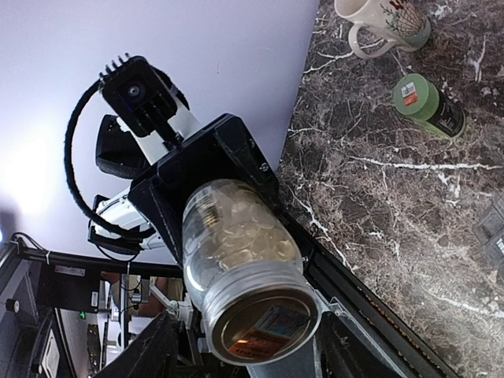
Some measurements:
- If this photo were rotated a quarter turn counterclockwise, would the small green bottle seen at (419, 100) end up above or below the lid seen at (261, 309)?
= above
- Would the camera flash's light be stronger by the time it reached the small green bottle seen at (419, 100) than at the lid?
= no
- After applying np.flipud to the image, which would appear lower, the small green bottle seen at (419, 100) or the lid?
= the small green bottle
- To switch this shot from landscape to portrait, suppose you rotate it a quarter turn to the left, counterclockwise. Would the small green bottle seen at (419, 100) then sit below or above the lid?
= above
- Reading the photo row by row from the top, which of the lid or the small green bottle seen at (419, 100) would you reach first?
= the small green bottle
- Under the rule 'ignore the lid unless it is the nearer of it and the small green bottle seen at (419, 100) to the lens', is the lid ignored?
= no
